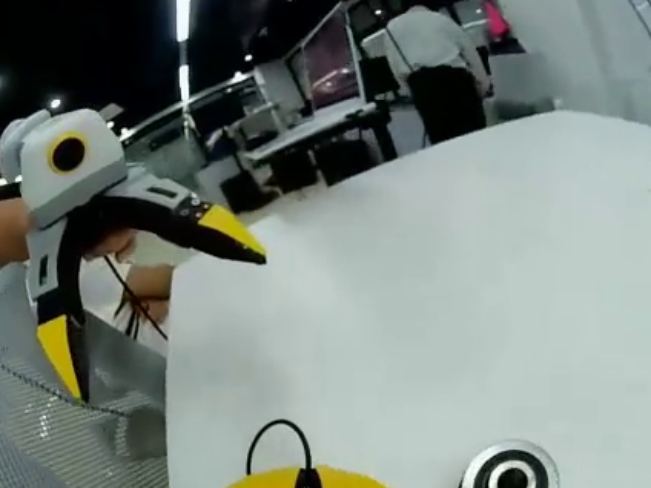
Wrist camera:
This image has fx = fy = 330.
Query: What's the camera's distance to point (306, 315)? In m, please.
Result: About 0.258 m.
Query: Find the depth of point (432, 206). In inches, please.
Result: Point (432, 206) sits about 14.4 in away.
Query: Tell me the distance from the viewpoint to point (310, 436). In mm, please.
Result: Point (310, 436) sits about 153 mm away.
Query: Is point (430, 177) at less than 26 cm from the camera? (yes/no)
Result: no
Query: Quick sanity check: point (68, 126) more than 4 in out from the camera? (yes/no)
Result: yes
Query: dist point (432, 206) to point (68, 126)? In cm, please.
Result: 35.7 cm
